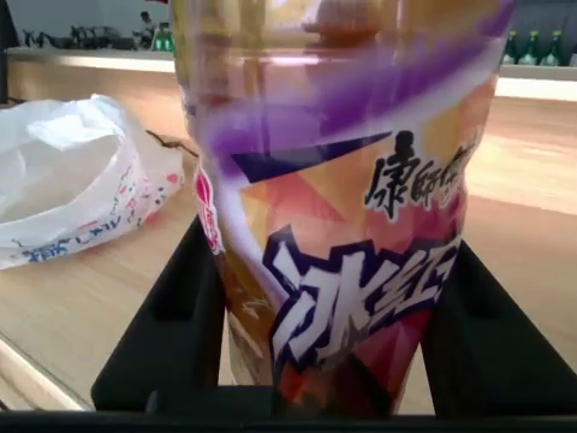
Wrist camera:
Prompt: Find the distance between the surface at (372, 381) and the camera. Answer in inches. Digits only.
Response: 3

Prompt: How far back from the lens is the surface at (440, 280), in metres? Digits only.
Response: 0.08

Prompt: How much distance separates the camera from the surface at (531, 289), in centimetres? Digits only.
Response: 34

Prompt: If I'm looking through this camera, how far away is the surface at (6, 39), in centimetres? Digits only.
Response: 71

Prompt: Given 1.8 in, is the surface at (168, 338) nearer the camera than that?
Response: No

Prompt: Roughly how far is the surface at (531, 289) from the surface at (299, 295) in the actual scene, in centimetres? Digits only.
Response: 35

